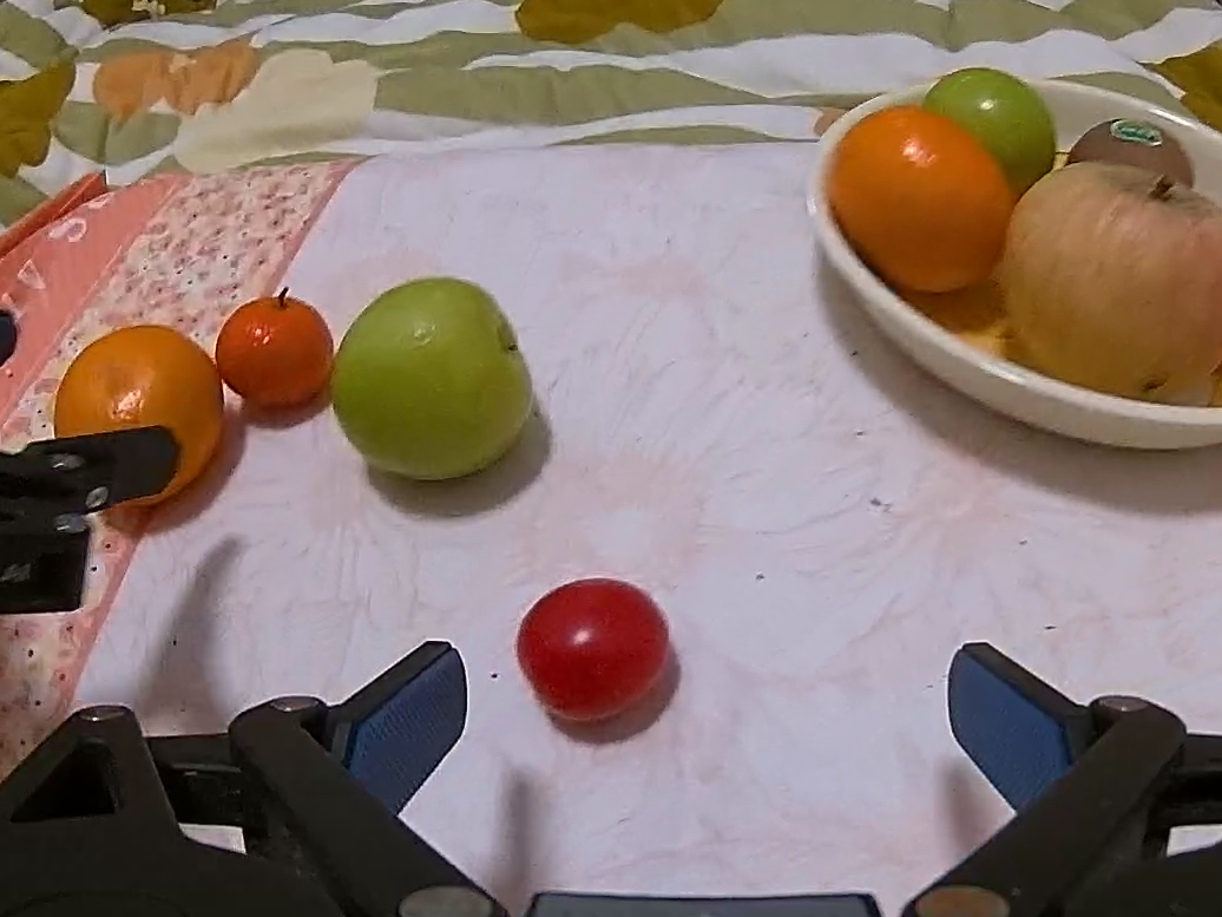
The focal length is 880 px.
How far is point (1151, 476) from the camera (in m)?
0.231
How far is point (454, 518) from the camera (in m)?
0.236
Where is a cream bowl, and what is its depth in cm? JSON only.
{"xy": [1102, 412], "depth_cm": 20.4}
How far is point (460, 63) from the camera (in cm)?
82.9
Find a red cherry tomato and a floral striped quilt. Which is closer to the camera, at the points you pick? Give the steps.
Red cherry tomato: at (595, 648), depth: about 18.2 cm
Floral striped quilt: at (453, 28), depth: about 88.6 cm
Compare the depths: 18.2 < 88.6
Closer to the camera: red cherry tomato
